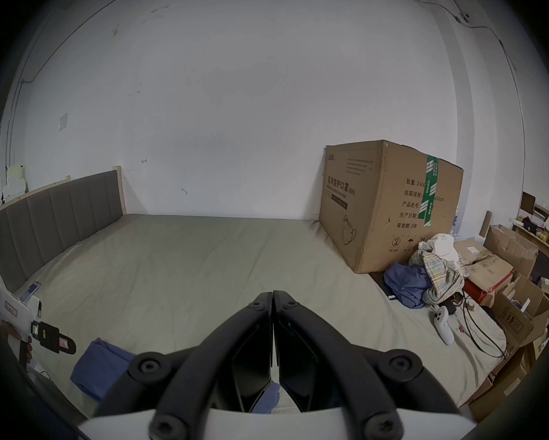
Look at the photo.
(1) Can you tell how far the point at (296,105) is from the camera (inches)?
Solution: 37.0
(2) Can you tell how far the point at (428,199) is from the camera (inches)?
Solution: 20.5
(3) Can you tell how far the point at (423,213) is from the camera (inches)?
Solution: 21.3
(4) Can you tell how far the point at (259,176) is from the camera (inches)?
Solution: 42.9
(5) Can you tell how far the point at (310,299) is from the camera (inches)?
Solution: 19.6
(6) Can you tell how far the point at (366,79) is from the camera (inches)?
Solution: 33.6
